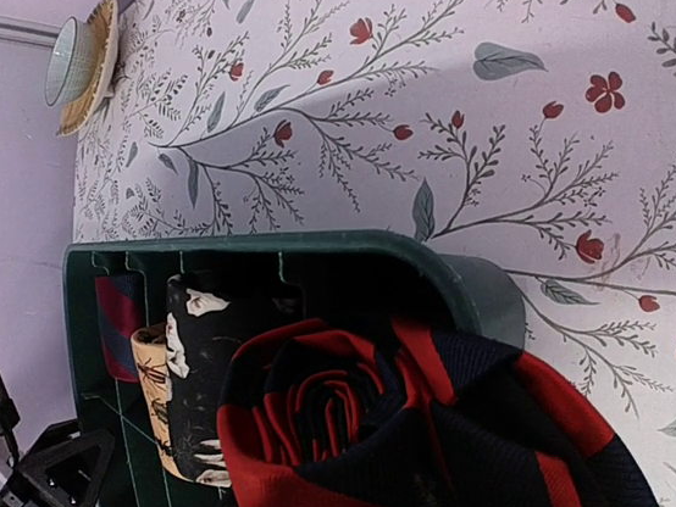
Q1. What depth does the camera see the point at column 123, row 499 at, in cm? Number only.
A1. 27.0

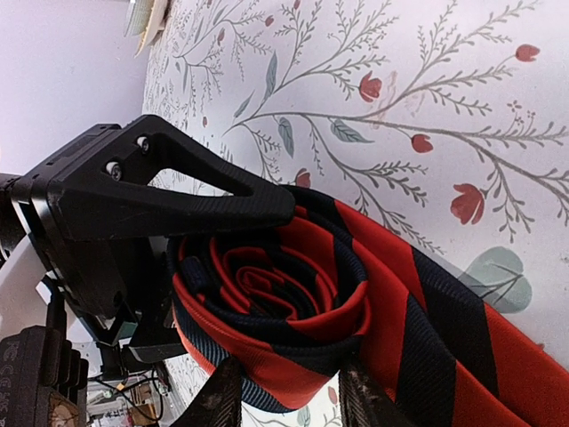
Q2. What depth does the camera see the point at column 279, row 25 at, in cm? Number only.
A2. 15.0

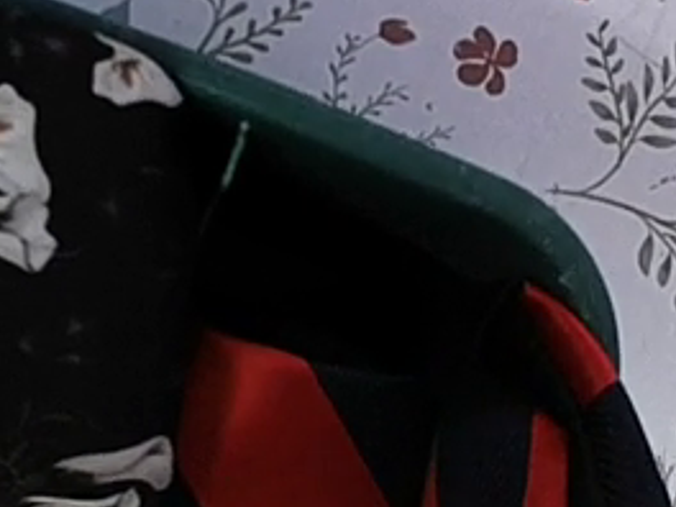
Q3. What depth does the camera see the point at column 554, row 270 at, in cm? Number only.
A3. 12.0

